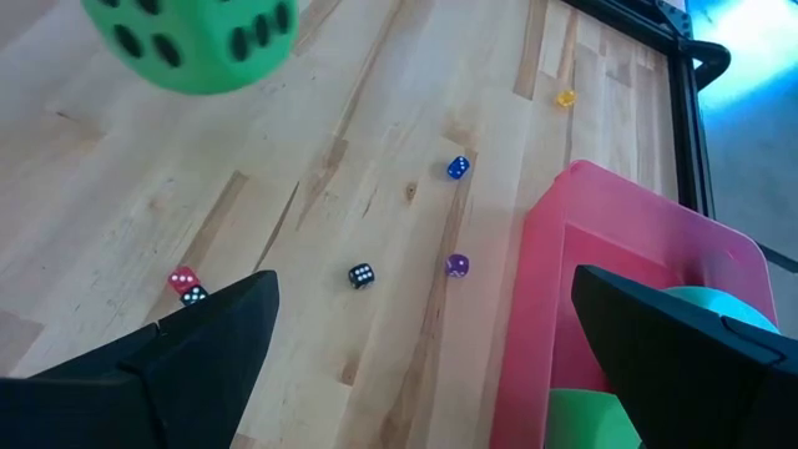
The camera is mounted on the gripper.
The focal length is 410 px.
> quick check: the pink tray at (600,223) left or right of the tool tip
right
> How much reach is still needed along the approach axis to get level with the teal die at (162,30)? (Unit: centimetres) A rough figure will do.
11
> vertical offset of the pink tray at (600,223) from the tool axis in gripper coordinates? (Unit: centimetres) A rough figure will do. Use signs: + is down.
7
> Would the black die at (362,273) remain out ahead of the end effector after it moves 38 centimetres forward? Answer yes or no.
no
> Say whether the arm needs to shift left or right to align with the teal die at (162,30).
left
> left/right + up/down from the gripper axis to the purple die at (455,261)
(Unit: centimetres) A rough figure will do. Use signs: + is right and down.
3, 8
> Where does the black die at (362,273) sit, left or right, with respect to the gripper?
left
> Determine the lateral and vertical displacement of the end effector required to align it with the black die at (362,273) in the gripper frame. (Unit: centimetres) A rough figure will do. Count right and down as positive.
-3, 7
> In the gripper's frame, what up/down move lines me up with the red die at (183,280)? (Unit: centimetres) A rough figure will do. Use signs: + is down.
6
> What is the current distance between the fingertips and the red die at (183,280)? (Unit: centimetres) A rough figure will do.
20
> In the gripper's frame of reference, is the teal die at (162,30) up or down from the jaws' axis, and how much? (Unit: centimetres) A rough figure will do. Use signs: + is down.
-7
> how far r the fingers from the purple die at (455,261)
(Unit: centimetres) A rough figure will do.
20
